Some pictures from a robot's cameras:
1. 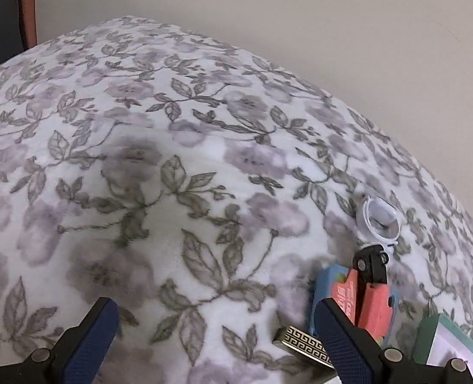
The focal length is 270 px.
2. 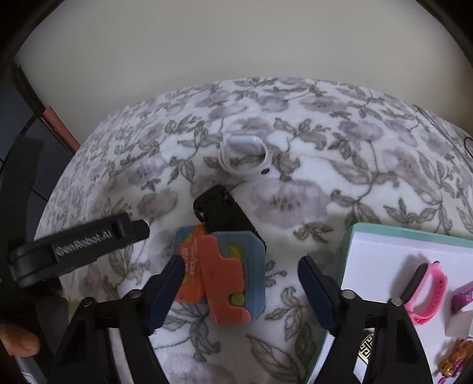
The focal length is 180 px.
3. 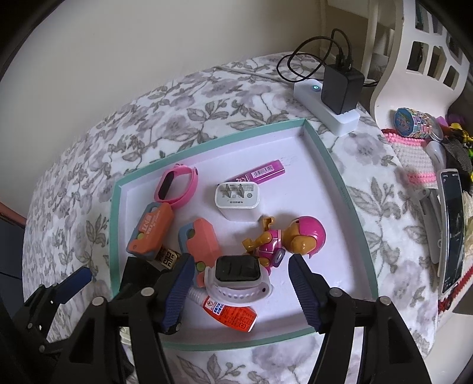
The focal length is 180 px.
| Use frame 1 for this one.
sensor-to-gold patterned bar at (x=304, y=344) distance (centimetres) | 16.9 |
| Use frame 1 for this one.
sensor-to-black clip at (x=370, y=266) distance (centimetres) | 21.4 |
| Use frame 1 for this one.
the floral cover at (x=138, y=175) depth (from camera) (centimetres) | 24.9 |
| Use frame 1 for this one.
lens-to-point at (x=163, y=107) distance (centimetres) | 32.6 |
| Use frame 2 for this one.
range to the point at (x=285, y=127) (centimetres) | 22.1 |
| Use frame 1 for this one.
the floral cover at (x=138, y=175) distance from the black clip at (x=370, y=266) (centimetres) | 23.9 |
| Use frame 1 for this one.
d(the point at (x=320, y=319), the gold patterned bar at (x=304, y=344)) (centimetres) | 8.8 |
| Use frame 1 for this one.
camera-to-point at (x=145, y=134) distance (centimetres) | 28.3 |
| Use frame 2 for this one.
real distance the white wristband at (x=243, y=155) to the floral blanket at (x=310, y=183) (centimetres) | 8.6 |
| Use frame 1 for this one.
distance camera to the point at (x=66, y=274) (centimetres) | 17.3 |
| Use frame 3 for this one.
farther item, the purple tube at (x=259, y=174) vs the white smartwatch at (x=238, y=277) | purple tube |
